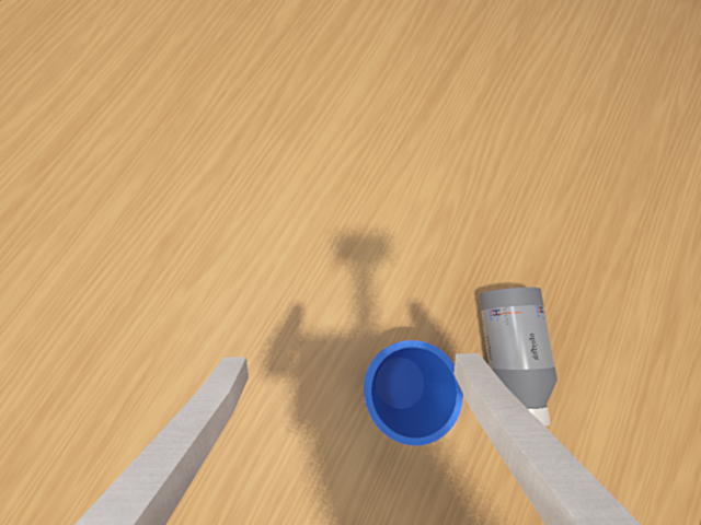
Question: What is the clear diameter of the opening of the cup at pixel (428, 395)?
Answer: 6.3 cm

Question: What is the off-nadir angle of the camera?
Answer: 14°

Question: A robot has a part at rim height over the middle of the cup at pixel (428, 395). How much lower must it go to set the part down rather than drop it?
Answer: 5.6 cm

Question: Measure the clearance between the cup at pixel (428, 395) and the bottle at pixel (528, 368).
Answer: 4.4 cm

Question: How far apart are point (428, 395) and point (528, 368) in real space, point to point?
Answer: 8.3 cm

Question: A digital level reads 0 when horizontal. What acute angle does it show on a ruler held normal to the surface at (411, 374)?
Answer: 90°

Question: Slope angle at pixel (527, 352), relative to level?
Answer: 14°

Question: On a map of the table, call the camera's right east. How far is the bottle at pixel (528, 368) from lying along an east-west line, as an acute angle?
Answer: 87°

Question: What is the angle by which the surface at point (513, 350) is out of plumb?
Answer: 53°

